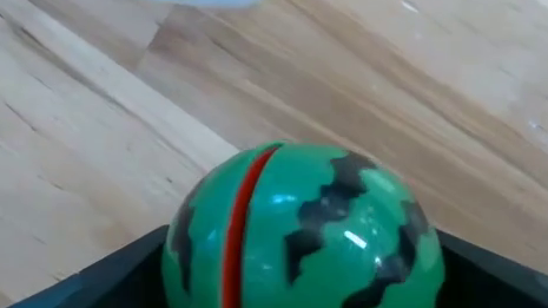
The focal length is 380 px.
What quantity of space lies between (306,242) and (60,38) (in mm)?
113

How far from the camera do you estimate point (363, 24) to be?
12.3 cm

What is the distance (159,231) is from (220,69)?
0.057 meters

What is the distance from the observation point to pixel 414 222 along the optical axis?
7.7 cm

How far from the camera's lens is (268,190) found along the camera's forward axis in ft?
0.241

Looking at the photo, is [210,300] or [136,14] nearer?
[210,300]

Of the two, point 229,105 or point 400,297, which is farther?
point 229,105

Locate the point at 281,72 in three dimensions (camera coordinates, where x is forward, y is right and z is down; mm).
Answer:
(124, 2, -26)

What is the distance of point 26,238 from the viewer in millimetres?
128

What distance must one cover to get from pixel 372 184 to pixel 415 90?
0.186 ft

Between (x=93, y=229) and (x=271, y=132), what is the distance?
0.226 feet

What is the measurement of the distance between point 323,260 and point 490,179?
0.261 feet

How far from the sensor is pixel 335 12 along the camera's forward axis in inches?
4.87

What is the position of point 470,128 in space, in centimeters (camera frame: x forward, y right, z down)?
(12.1, 6.1, -0.8)

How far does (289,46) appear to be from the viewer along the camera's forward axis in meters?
0.124

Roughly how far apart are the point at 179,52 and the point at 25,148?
63 mm

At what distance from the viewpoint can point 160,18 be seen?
127 millimetres

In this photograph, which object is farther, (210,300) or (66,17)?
(66,17)

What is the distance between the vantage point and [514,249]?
11.9 centimetres

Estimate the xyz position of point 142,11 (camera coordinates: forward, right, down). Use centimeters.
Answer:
(12.7, -4.4, -4.7)

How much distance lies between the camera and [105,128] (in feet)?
0.417
